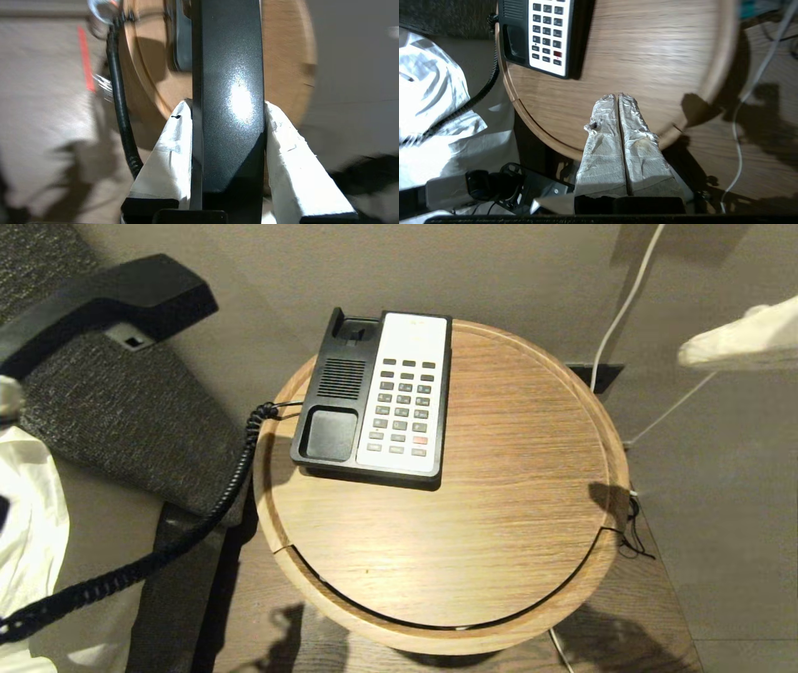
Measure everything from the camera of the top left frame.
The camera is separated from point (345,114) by 88 centimetres.
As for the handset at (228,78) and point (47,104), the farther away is point (47,104).
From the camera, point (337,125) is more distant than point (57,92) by 13 centimetres.
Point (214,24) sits 10 centimetres from the camera.
